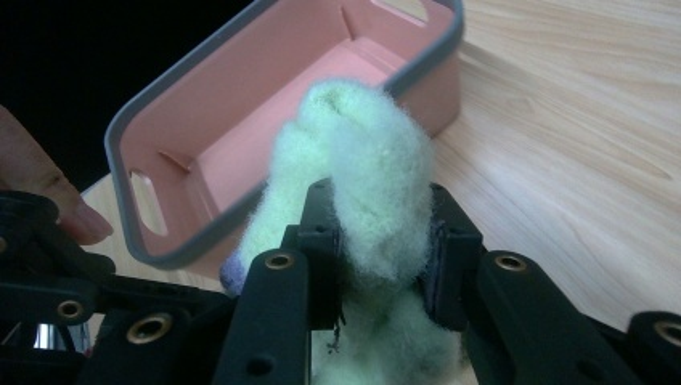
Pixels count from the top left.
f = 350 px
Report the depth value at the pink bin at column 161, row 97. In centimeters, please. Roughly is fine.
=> roughly 32 cm
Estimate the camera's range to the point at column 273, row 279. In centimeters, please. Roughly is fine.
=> roughly 6 cm
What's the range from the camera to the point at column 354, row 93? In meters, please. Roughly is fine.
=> roughly 0.08 m
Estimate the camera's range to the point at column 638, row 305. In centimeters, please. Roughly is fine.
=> roughly 18 cm
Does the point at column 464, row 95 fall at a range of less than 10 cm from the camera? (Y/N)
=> N
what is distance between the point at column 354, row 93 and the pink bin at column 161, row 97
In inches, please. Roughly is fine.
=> roughly 12 in
